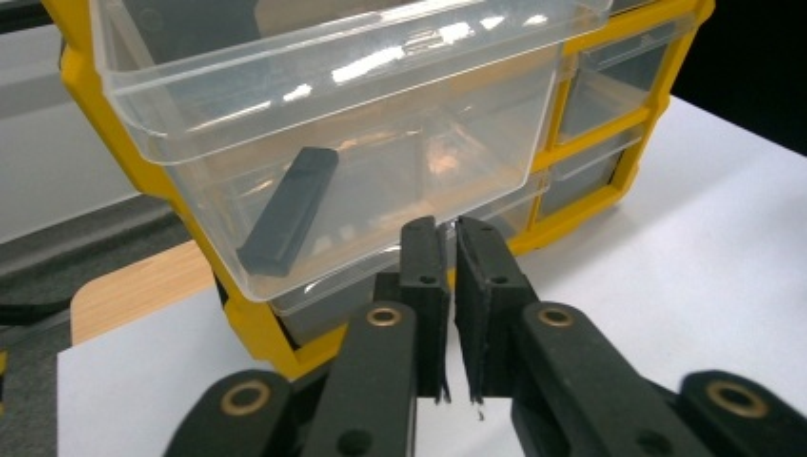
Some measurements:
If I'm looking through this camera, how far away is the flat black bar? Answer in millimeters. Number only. 119
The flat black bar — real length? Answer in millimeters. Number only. 45
